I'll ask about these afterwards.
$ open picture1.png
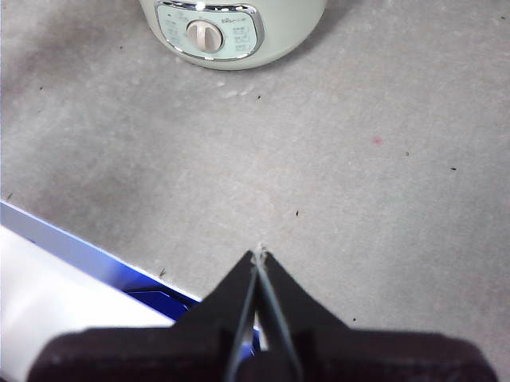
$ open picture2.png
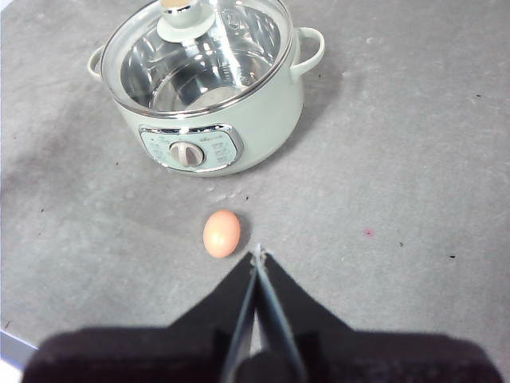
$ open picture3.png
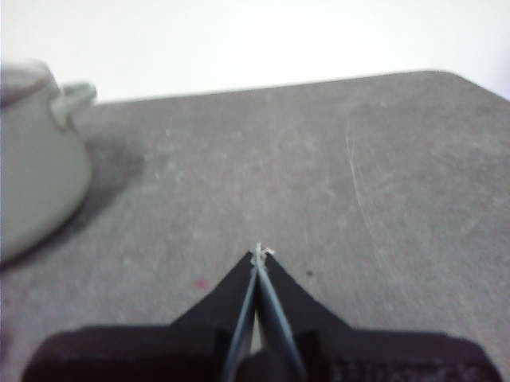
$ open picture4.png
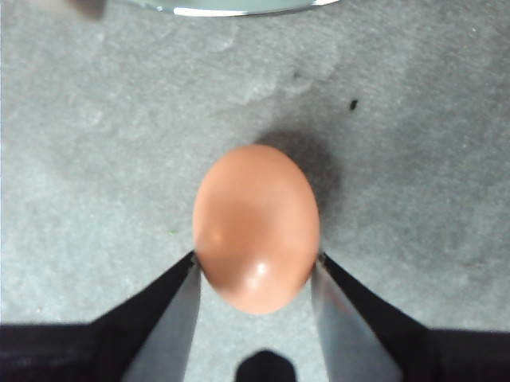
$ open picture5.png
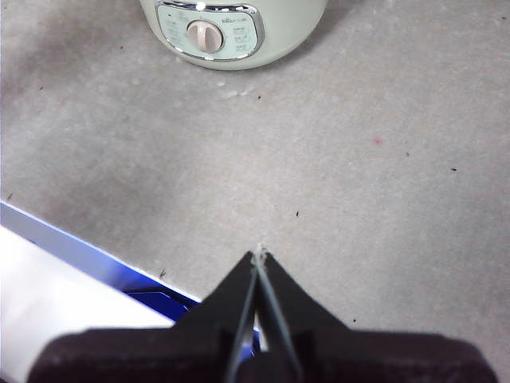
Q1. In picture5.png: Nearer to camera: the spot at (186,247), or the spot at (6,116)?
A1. The spot at (186,247) is nearer.

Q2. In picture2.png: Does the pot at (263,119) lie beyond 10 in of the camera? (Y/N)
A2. Y

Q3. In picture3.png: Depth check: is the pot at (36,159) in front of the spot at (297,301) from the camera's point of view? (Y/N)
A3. N

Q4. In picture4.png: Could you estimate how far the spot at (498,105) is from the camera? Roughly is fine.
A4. About 5 in from the camera.

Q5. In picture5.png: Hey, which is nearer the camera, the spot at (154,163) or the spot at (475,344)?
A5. The spot at (475,344) is in front.

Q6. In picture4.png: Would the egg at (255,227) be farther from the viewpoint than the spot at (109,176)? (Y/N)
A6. N

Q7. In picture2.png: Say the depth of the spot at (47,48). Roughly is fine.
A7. About 29 in.

